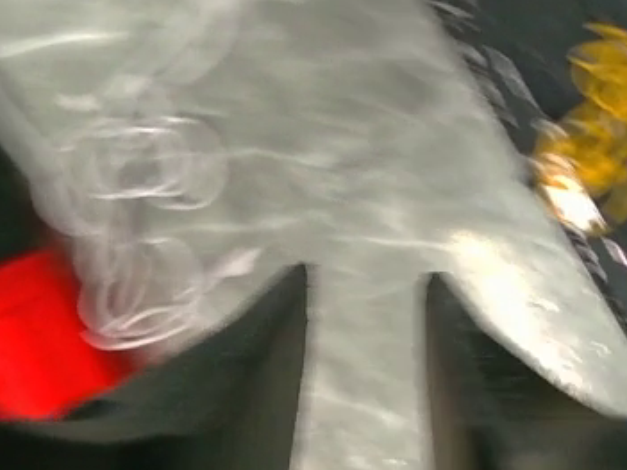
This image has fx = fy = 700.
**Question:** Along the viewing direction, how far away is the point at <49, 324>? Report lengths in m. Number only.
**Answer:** 0.270

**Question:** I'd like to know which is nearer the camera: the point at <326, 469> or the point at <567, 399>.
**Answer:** point at <567, 399>

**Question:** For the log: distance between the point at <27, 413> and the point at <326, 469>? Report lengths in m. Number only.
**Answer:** 0.114

